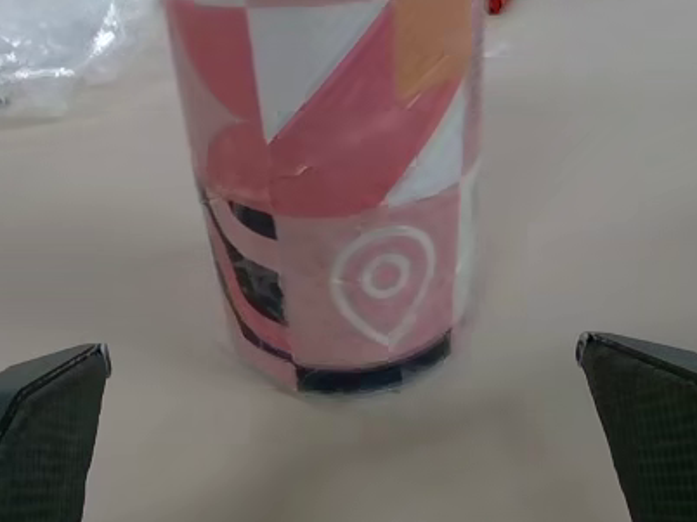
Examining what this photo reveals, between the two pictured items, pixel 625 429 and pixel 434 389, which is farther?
pixel 434 389

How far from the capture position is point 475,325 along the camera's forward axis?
0.194m

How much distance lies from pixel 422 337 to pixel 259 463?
0.051 metres

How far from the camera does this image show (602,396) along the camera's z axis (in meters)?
0.100

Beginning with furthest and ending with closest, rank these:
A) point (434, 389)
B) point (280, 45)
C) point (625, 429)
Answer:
point (434, 389), point (280, 45), point (625, 429)

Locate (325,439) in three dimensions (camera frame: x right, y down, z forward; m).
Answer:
(-0.005, 0.042, 0.159)

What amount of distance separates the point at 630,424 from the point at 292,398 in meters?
0.096

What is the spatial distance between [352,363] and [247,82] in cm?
7.2

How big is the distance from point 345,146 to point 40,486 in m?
0.085

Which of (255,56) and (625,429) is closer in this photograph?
(625,429)

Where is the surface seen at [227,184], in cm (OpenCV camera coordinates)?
(-2.5, -1.6, 14.5)

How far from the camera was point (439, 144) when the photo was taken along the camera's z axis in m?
0.143

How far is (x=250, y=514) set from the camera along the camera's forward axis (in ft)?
0.455

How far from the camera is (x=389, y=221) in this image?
0.146 meters

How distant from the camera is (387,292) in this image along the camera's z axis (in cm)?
15.7

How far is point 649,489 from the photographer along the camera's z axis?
0.280 feet

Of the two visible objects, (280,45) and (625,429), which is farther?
(280,45)

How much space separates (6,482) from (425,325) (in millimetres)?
117

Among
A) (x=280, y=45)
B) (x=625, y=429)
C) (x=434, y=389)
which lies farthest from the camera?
(x=434, y=389)

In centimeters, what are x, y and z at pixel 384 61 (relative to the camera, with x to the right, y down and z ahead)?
(0.6, -3.6, 12.7)

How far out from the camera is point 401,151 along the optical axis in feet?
0.453

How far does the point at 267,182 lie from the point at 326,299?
3.1cm

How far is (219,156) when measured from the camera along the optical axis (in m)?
0.142
